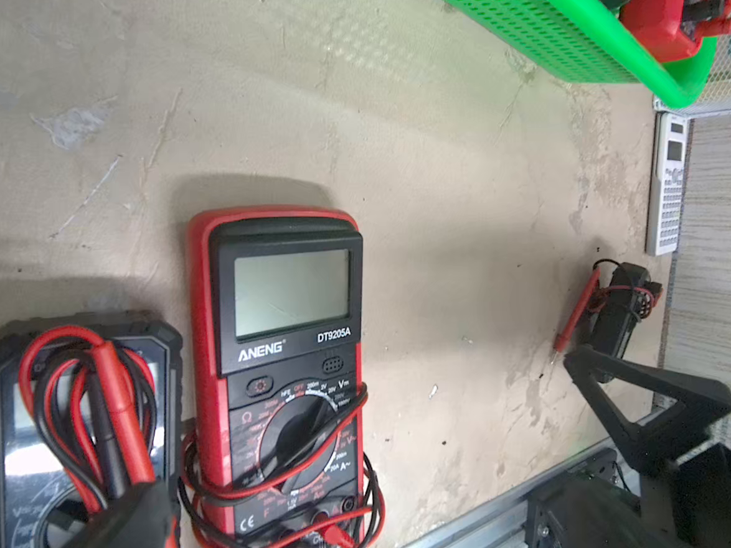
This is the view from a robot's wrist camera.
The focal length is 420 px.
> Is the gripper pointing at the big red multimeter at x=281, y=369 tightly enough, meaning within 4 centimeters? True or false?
false
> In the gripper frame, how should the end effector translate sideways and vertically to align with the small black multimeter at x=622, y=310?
right by 25 centimeters / down by 14 centimeters
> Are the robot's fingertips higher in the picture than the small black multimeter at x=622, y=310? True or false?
false
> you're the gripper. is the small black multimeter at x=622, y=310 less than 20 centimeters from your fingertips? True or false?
false
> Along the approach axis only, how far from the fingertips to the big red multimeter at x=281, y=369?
9 centimeters
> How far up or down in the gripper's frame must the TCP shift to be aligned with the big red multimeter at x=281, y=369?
down by 4 centimeters
